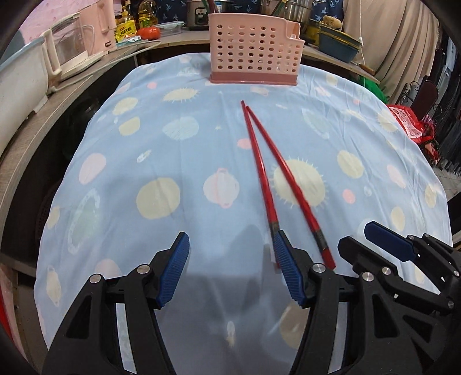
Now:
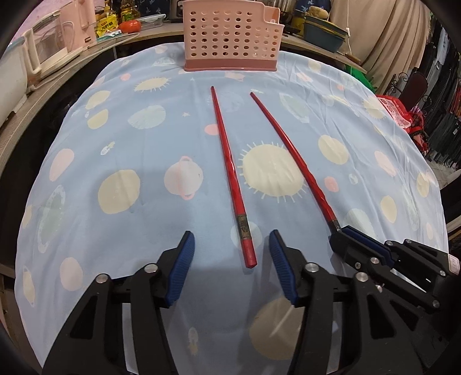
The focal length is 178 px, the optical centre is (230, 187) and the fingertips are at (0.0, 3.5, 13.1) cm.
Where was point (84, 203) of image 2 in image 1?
[122, 208]
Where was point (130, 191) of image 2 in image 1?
[171, 198]
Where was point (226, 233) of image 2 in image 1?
[260, 239]
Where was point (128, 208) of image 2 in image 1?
[169, 214]
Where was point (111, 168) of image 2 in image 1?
[149, 175]
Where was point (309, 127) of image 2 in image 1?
[329, 143]
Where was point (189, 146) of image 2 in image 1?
[224, 159]
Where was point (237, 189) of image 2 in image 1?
[270, 200]
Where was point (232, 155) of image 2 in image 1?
[265, 168]
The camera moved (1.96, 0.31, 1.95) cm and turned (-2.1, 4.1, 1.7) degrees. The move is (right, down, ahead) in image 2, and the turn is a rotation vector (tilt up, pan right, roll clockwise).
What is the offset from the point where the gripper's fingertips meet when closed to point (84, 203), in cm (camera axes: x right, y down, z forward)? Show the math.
In image 1: (122, 208)
Lens distortion: too large to triangulate
Estimated depth ≈ 12.5 cm
Right of the camera ≈ -13.8 cm
Down from the camera ≈ 1.6 cm
From the fingertips = (right, down, depth) - fingertips = (-13.8, 1.6, 12.5) - (0.0, 3.5, 13.1) = (-13.8, -1.9, -0.6) cm
If I closed now, would that point be between the fingertips? no
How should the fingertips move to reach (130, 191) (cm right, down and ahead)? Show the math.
In image 1: (171, 198)
Lens distortion: too large to triangulate
Estimated depth ≈ 13.9 cm
Right of the camera ≈ -8.8 cm
Down from the camera ≈ 0.4 cm
From the fingertips = (right, down, depth) - fingertips = (-8.8, 0.4, 13.9) - (0.0, 3.5, 13.1) = (-8.8, -3.1, 0.8) cm
If I closed now, would that point be between the fingertips? no
